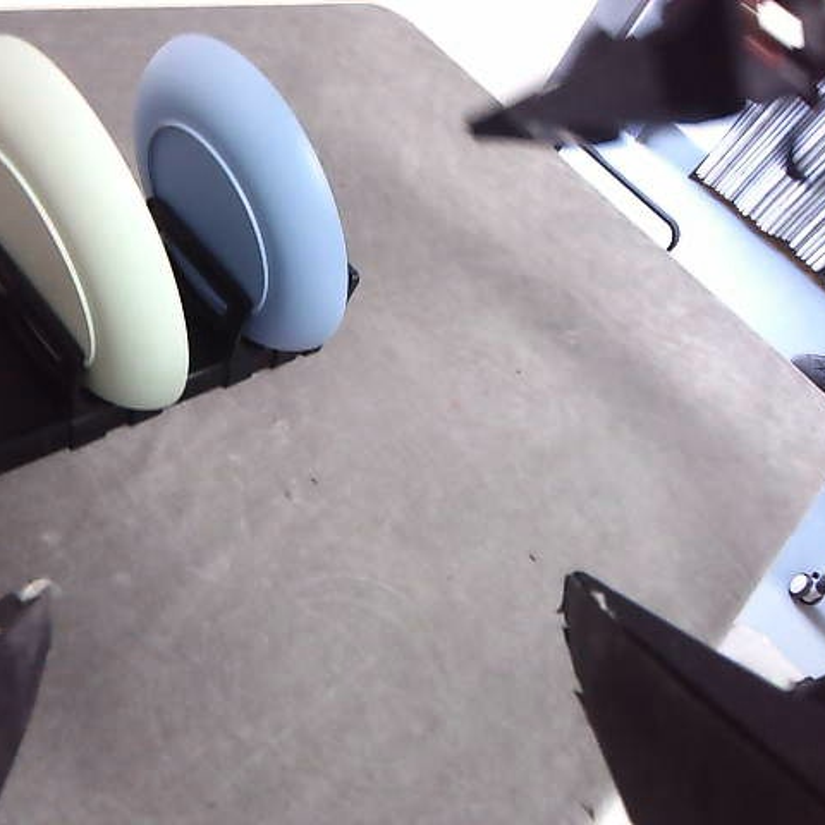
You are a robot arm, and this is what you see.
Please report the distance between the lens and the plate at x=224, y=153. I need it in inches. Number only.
16

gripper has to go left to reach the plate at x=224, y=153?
yes

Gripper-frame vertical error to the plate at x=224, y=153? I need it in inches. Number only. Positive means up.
2

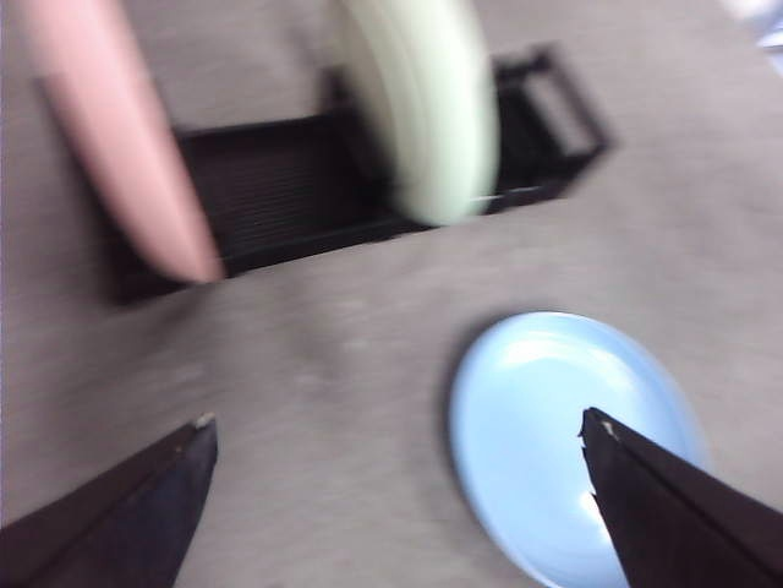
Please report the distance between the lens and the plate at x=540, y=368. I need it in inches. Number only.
17

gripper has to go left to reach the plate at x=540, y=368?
no

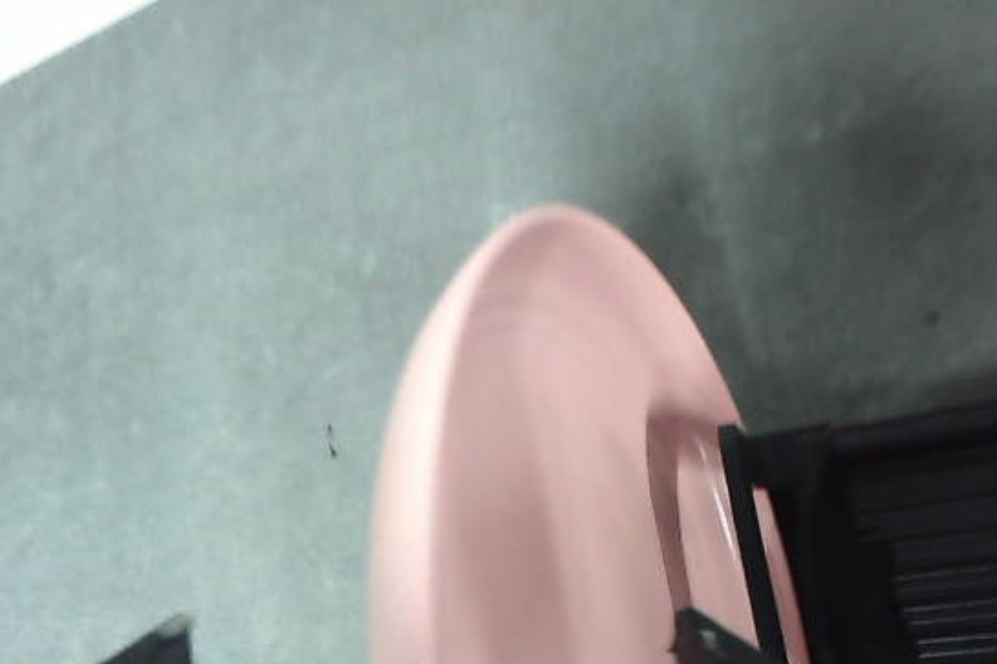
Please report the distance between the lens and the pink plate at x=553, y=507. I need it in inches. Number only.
8

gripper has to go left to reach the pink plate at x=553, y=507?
no

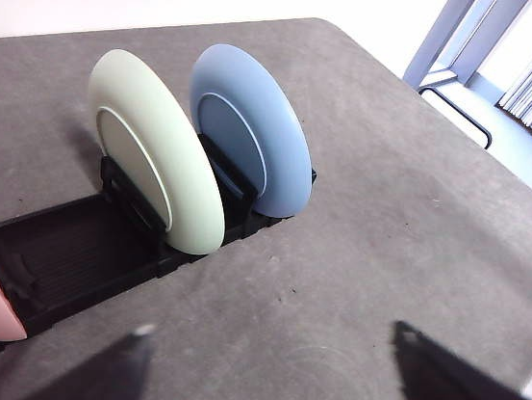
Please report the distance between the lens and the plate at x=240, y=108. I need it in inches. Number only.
16

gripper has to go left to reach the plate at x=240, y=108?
yes

